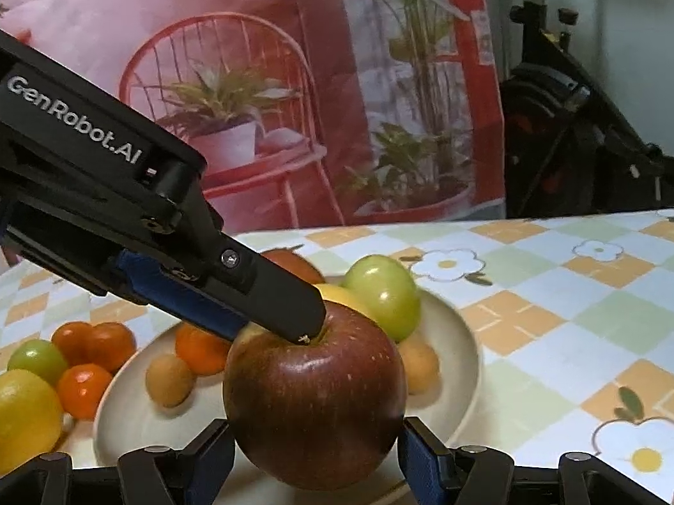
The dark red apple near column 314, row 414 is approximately 5 centimetres in width.
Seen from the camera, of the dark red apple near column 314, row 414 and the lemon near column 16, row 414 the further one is the lemon.
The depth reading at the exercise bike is 104 centimetres.
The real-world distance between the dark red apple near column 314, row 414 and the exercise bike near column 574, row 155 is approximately 121 centimetres.
